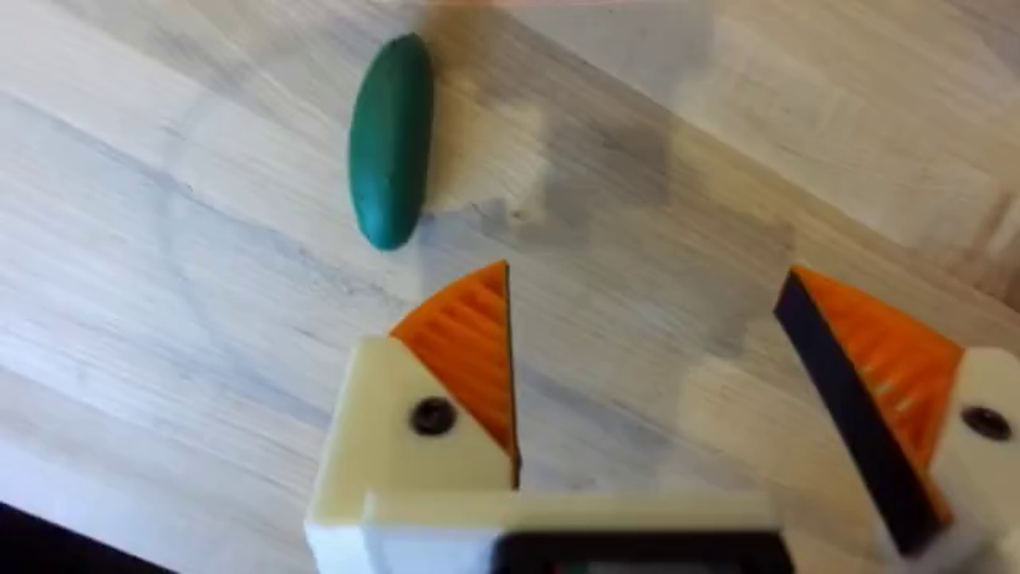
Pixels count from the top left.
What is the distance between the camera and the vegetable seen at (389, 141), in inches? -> 10.0 in.
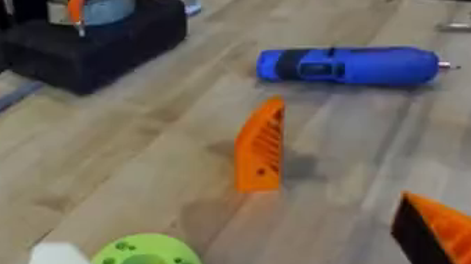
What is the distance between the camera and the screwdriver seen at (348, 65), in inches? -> 23.1 in.
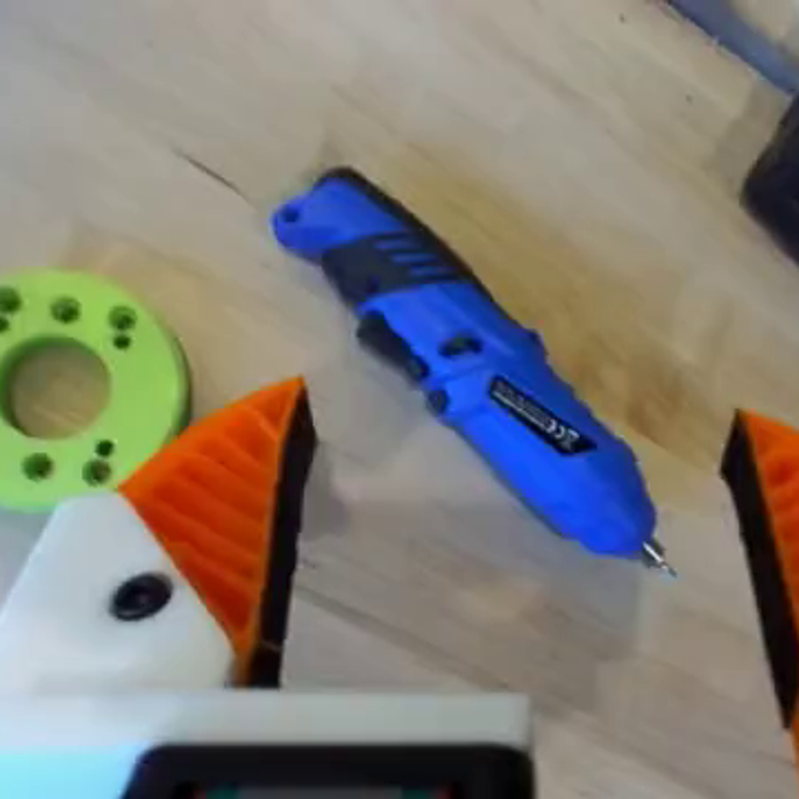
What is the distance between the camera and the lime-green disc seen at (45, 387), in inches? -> 12.1 in.
